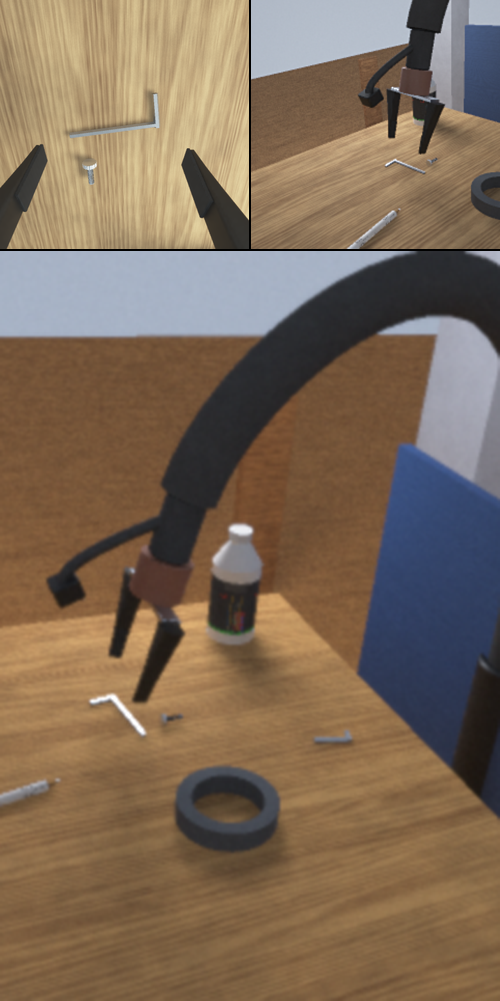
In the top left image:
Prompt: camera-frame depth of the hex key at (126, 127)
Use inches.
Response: 6.8

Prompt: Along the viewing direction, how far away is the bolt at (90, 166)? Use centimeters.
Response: 17.6

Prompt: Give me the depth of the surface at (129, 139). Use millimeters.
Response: 183

